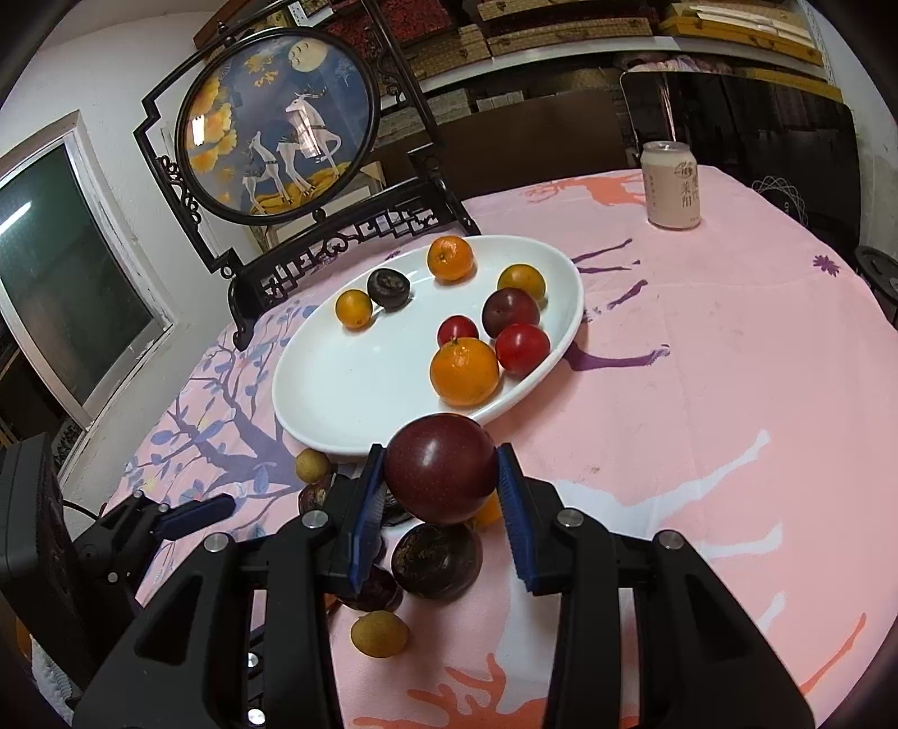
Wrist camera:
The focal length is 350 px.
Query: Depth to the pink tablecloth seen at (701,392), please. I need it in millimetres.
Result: It's roughly 156 mm from the lens.
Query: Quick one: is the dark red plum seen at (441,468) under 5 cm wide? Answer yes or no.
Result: yes
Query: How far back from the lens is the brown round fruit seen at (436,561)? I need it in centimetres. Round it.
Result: The depth is 13 cm.
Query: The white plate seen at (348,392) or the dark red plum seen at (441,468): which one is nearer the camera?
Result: The dark red plum, it seems.
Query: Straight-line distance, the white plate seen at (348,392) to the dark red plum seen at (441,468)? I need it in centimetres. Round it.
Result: approx 18 cm
